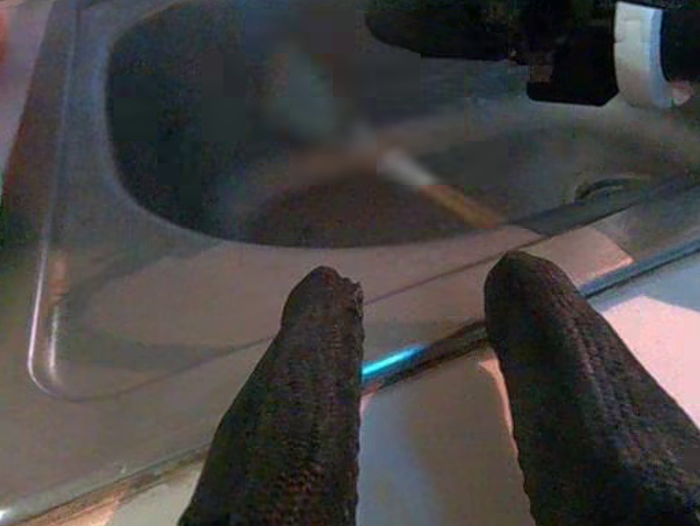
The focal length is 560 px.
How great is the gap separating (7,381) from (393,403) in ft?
0.259

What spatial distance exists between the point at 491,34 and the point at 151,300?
0.121 m

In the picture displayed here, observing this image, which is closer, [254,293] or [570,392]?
[570,392]

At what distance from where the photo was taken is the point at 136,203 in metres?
0.169

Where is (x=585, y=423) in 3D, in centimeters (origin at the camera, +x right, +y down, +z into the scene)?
(2.7, 1.9, 6.2)

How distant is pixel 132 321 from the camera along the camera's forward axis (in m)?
0.126

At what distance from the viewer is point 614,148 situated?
476 mm

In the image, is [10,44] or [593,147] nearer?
[10,44]

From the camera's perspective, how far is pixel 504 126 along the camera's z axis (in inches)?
19.83

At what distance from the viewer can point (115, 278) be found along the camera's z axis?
13.9 cm

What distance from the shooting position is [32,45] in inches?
11.62

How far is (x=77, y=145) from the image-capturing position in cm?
20.3

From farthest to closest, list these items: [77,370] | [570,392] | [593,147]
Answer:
[593,147], [77,370], [570,392]

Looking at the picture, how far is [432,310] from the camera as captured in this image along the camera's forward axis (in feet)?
0.384

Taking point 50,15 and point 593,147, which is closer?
point 50,15

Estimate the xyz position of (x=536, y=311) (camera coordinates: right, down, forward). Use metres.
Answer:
(0.027, 0.007, 0.079)

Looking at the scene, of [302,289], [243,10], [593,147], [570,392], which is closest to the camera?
[570,392]

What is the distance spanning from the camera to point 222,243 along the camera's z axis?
144 millimetres

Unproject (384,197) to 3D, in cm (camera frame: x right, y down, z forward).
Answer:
(2.8, -5.2, 44.8)

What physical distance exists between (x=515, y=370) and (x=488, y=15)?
116 mm

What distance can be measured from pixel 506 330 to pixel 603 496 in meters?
0.035

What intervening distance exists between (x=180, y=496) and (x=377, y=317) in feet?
0.162

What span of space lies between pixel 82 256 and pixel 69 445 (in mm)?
61
